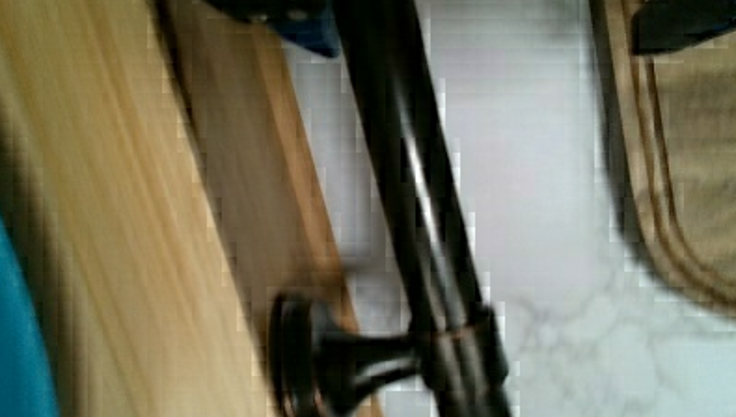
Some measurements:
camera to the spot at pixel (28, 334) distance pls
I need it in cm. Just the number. 10
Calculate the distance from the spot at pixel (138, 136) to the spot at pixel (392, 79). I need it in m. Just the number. 0.06
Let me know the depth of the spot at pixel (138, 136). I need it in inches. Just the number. 4
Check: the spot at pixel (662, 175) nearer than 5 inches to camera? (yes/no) no
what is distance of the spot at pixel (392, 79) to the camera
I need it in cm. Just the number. 15
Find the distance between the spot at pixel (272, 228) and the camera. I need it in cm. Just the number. 18
